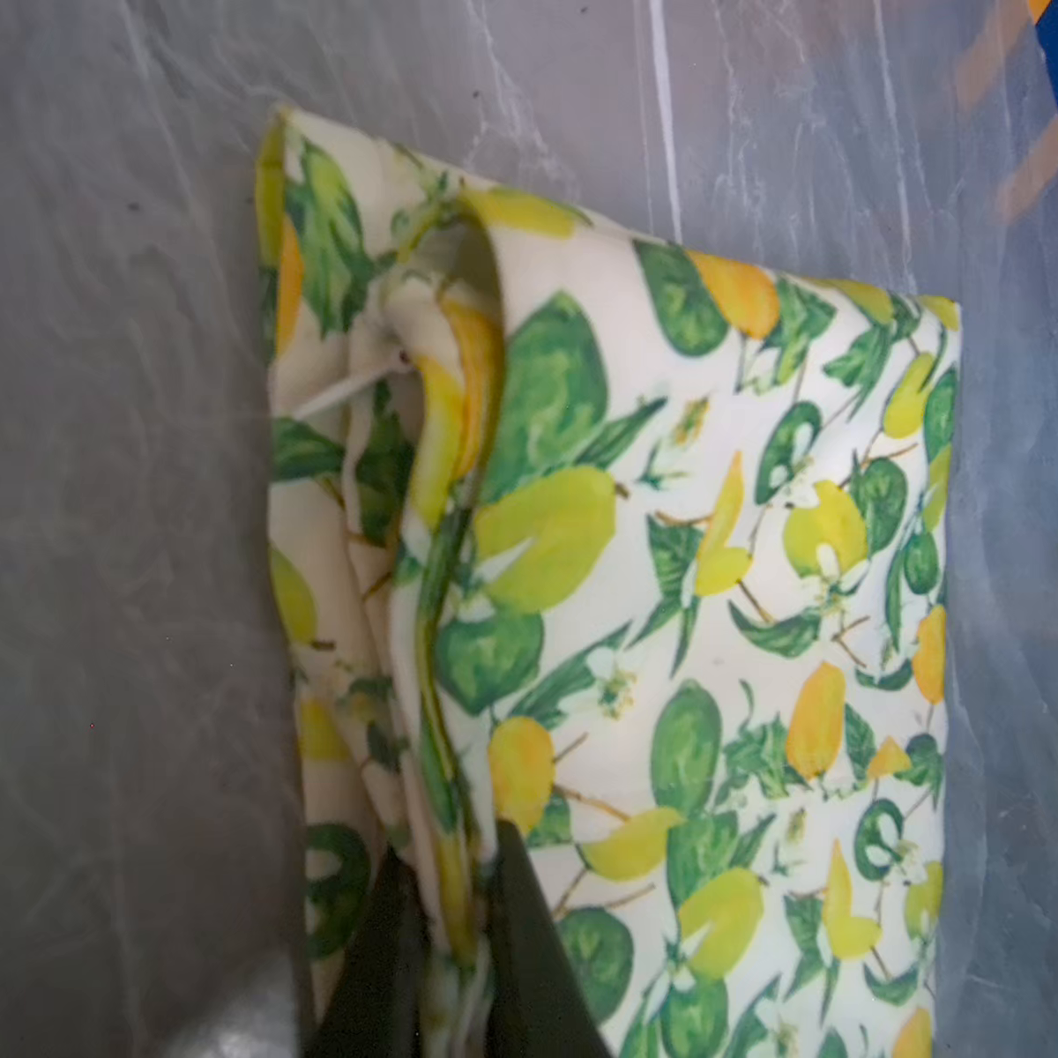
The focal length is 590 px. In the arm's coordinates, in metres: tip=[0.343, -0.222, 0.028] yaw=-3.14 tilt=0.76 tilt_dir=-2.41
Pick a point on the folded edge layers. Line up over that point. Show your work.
Folded edge layers: pixel (458, 640)
Going straight down, the gripper lands at: (421, 825)
Gap right in the picture ~ -0.007 m, ignoring height (the point only appears right of the landing spot because of the viewpoint)
Gap up in the picture ~ 0.034 m
Picture right, in the arm's axes = (cos(yaw), sin(yaw)) = (cos(-3.14), sin(-3.14)) = (-1.000, -0.002)
Picture up, in the arm's axes = (-sin(yaw), cos(yaw)) = (0.002, -1.000)
Move = gap right * picture right + gap up * picture up = -0.007 * (-1.000, -0.002) + 0.034 * (0.002, -1.000) = (0.007, -0.034) m
New position = tip + move = (0.343, -0.222) + (0.007, -0.034) = (0.350, -0.256) m
Distance to move = sqrt(0.007**2 + (-0.034)**2) = 0.035 m
Lined up before the move (within 0.02 m)? 0.035 >= 0.02, so no
